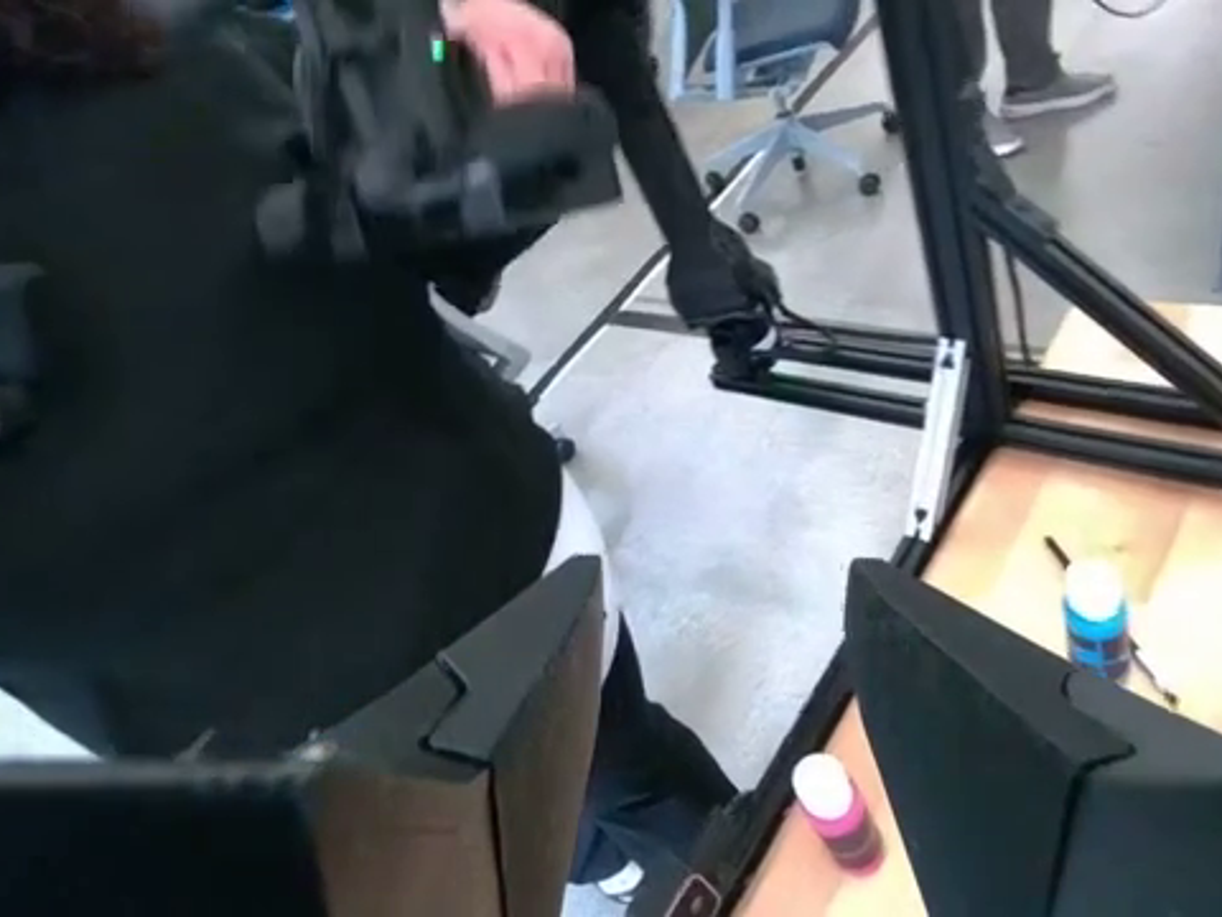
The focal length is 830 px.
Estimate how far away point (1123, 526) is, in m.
0.579
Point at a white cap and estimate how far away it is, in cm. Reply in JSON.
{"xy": [821, 778], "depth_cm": 43.5}
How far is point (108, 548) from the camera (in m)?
0.388
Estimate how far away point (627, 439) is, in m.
2.218
